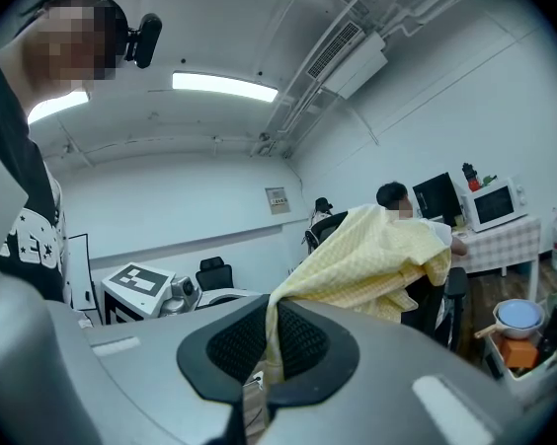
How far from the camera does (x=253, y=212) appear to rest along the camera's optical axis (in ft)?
8.797

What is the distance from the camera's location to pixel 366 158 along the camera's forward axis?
6.556 feet

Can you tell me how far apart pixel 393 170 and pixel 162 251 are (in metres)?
3.518

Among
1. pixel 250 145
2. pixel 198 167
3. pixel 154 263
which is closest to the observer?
pixel 154 263

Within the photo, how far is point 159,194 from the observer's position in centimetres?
198.1

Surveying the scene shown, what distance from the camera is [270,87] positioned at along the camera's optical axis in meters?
1.424

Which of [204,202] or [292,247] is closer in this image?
[204,202]

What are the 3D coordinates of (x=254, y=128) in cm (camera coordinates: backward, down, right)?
(-256.8, -179.5, -45.2)

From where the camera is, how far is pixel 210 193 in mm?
2383

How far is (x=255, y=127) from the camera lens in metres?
2.552

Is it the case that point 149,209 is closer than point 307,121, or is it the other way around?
point 149,209

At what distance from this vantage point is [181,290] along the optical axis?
144 mm

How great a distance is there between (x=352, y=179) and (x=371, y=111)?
1090mm

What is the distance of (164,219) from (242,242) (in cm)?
131.4

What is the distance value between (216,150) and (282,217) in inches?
72.46

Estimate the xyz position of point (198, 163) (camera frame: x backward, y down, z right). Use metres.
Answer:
(-2.396, -1.070, -1.426)

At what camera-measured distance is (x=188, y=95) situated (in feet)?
4.947
